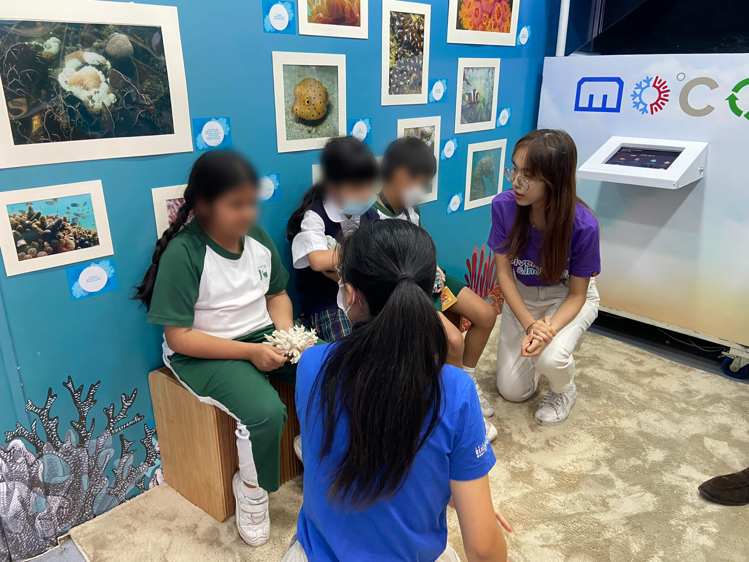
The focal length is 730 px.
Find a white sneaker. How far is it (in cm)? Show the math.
Pixel: (251, 515)
Edges: (237, 471), (260, 544)
Span in pixels = √((260 − 237)² + (544 − 471)²) = 77 px
Real span ≈ 18.5 cm
Distance from the camera = focal length × real span / span in pixels = 730 × 18.5 / 77 = 175.4 cm
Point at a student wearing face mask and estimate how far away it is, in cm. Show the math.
Pixel: (403, 204)
Edges: (394, 141), (495, 435)
Span in pixels = √((495 − 394)² + (435 − 141)²) = 311 px
Real span ≈ 92.1 cm
Distance from the camera = focal length × real span / span in pixels = 730 × 92.1 / 311 = 216.2 cm
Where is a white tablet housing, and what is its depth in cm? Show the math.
Pixel: (646, 162)
Edges: (579, 168), (706, 160)
Span in pixels = √((706 − 579)² + (168 − 160)²) = 127 px
Real span ≈ 43.2 cm
Distance from the camera = focal length × real span / span in pixels = 730 × 43.2 / 127 = 248.3 cm
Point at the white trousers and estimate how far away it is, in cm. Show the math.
Pixel: (553, 353)
Edges: (505, 398), (591, 277)
Span in pixels = √((591 − 505)² + (398 − 277)²) = 148 px
Real span ≈ 47.4 cm
Distance from the camera = focal length × real span / span in pixels = 730 × 47.4 / 148 = 233.8 cm
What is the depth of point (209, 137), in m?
1.828
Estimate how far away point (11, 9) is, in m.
1.511
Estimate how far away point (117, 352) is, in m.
1.794
